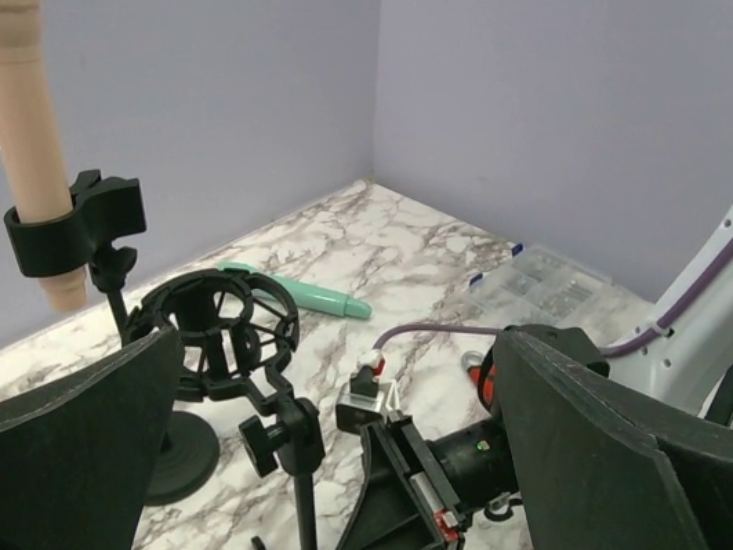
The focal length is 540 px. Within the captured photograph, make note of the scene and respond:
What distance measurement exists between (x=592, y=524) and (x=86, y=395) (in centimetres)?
9.1

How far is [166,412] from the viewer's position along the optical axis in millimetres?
139

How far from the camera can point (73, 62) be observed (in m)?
0.62

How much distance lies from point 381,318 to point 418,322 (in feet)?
0.17

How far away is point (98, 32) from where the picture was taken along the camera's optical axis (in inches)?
24.81

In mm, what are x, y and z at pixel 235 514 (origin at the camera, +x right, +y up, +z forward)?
(-128, -233, 522)

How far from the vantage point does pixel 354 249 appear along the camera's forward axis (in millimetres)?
912

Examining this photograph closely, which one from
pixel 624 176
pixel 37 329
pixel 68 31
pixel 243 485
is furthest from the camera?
pixel 624 176

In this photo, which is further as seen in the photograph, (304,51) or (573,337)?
(304,51)

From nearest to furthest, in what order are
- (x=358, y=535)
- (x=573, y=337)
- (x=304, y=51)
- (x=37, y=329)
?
(x=358, y=535), (x=573, y=337), (x=37, y=329), (x=304, y=51)

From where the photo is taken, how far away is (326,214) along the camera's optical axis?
1.00 meters

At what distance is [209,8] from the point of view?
0.72 meters

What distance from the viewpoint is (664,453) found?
0.07 metres

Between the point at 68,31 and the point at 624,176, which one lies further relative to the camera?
the point at 624,176

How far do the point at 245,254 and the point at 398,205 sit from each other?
0.32 m

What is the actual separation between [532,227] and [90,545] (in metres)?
0.93

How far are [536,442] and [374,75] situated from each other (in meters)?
1.01

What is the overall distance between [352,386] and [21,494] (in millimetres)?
359

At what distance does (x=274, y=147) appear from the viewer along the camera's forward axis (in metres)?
0.91

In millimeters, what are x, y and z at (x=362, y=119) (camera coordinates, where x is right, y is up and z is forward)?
(-8, 303, 1059)

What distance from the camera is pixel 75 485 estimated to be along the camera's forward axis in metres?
0.09

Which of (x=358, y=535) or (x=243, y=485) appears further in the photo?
(x=243, y=485)

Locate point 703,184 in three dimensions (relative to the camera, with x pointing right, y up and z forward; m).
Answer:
(0.463, 0.124, 0.739)
